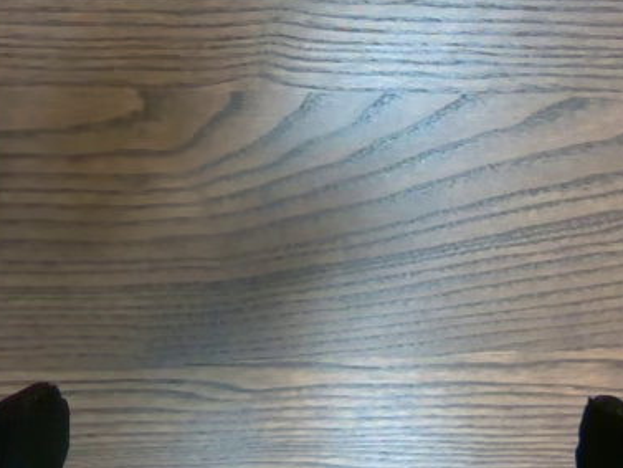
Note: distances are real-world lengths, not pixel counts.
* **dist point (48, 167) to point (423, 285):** 16.7 cm
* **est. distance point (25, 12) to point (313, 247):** 14.5 cm
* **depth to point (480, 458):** 26.8 cm
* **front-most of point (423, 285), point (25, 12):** Point (25, 12)
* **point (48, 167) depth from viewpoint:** 22.0 cm
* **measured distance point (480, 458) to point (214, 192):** 18.6 cm
